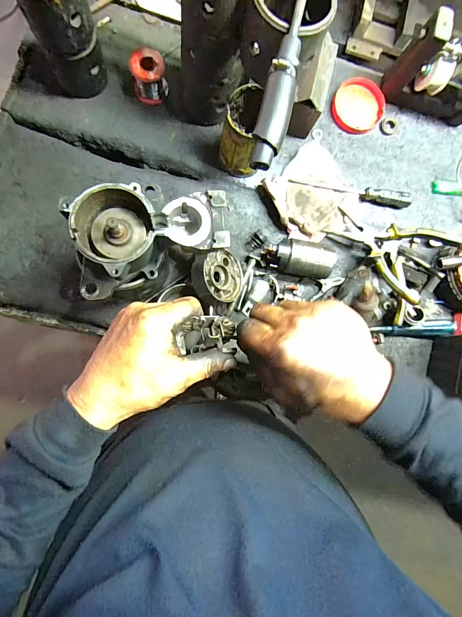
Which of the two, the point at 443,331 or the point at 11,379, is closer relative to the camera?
the point at 443,331

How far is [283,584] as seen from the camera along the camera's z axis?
19.6cm

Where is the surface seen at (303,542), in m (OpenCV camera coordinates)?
(0.050, 0.161, 0.223)

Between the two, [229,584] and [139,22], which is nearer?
[229,584]

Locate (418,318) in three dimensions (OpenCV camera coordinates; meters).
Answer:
(0.300, 0.016, 0.517)

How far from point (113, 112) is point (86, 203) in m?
0.260

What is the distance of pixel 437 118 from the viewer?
558 mm

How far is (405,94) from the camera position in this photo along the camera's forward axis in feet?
1.720

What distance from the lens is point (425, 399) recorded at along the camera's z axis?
0.846 feet

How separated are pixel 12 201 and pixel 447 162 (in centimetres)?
72.2

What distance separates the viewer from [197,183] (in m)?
0.527

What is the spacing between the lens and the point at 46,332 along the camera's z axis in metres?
1.078

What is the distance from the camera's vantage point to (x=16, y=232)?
47.7 centimetres

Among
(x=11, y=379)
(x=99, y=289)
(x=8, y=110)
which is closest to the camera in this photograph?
(x=99, y=289)

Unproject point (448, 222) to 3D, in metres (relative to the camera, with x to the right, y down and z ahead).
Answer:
(0.381, -0.152, 0.566)

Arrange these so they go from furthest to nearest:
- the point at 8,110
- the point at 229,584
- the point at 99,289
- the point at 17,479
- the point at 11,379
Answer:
1. the point at 11,379
2. the point at 8,110
3. the point at 99,289
4. the point at 17,479
5. the point at 229,584

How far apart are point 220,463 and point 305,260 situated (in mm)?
325

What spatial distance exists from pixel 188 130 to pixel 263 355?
1.393 ft

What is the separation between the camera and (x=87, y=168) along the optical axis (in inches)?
19.49

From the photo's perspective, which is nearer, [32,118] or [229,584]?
[229,584]

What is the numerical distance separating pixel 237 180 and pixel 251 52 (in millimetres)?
188

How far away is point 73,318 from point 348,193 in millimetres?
495

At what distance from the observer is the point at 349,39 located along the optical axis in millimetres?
692
